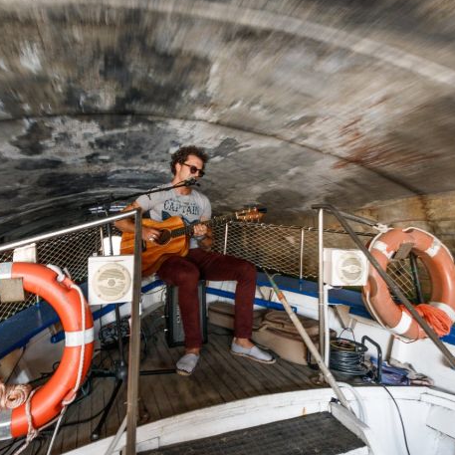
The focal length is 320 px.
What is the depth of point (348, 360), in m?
2.232
